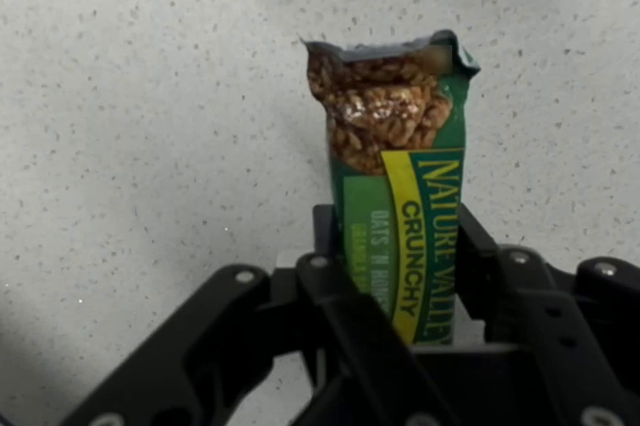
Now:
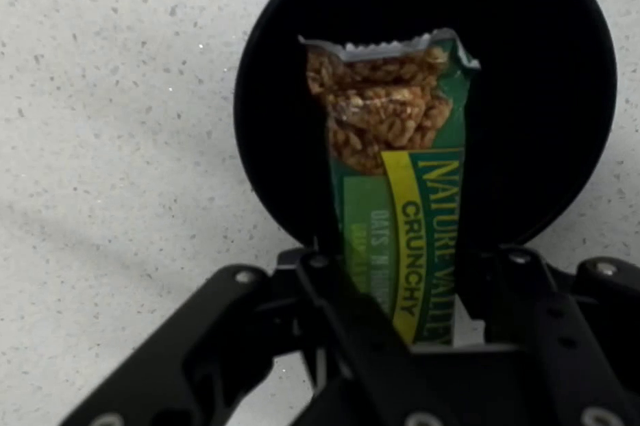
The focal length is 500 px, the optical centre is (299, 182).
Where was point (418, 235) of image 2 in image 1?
moved
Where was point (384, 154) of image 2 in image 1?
moved
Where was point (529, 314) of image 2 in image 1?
on the gripper
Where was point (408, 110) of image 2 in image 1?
moved
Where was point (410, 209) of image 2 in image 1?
moved
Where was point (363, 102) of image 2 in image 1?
moved
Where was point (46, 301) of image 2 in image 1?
out of view
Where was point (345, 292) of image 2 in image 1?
on the gripper
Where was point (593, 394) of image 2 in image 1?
on the gripper
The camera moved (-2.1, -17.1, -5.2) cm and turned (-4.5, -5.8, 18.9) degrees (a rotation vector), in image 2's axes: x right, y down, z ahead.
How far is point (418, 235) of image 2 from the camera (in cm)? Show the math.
Match in image 1: it moved, so can't triangulate
Estimated depth ≈ 14.1 cm
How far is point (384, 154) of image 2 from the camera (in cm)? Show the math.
Match in image 1: it moved, so can't triangulate
Estimated depth ≈ 13.6 cm
